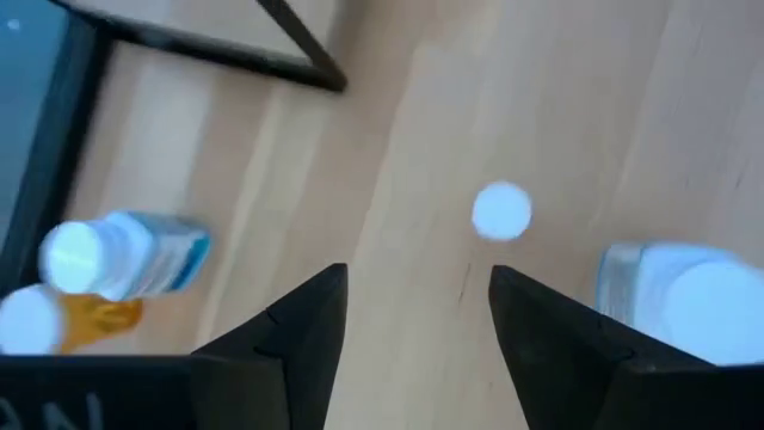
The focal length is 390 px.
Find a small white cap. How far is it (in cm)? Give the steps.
Pixel: (501, 212)
Endpoints: (501, 180), (501, 240)
Apparent size = 240 - 180 = 60 px
Actual size ≈ 2.8 cm
Depth = focal length * actual size / apparent size = 390 * 2.8 / 60 = 18.2 cm
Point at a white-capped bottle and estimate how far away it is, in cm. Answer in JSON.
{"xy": [691, 298], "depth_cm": 14.2}
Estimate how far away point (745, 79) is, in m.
0.214
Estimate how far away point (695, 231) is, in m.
0.215
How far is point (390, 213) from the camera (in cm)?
25.3
